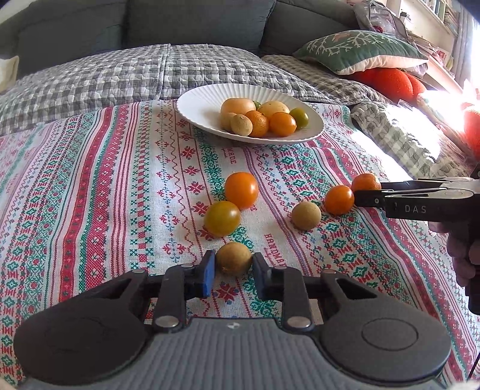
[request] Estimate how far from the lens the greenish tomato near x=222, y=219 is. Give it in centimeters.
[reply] Maybe 17.5 cm.
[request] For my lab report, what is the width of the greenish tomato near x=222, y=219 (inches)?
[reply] I'd say 1.2 in.
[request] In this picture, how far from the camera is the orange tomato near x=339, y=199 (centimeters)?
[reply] Depth: 20.9 cm.
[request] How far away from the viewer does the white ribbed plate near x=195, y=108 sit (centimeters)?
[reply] 29.7 cm.
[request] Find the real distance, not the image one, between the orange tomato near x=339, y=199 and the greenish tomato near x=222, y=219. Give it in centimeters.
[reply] I'd say 12.2 cm.
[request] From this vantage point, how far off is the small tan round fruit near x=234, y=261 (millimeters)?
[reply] The small tan round fruit near x=234, y=261 sits about 144 mm away.
